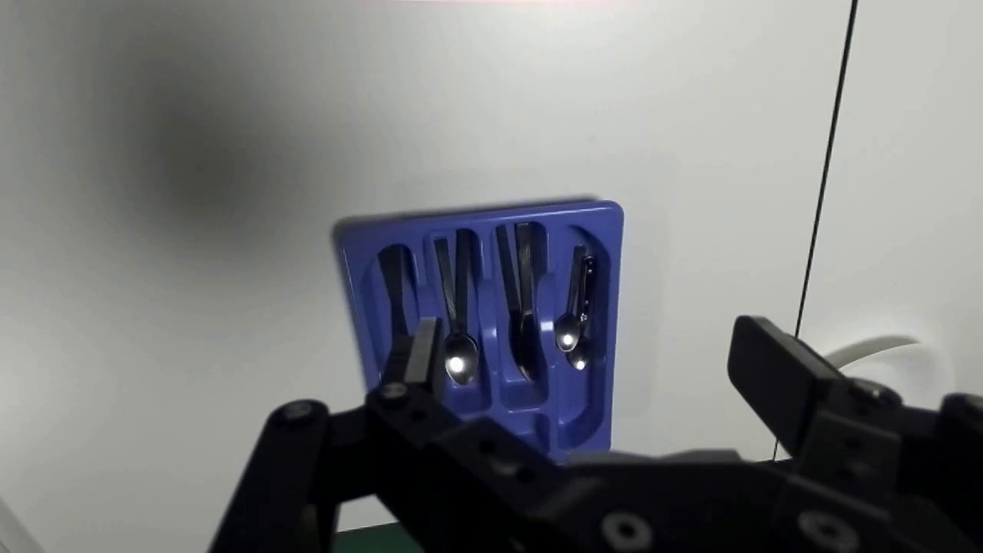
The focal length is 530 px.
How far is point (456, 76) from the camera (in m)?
0.489
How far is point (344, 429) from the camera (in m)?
0.115
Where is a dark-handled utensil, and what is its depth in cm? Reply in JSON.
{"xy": [390, 256], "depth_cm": 54.6}
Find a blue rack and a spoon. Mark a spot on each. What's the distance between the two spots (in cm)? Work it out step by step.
Blue rack: at (551, 408), depth ≈ 63.2 cm
Spoon: at (568, 323), depth ≈ 59.5 cm
Difference in the image plane ≈ 10.6 cm
Depth difference = 63.2 − 59.5 = 3.7 cm
Straight-line distance = √(difference in the image plane² + depth difference²) = √(10.6² + 3.7²) = 11.2 cm
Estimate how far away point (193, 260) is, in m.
0.545
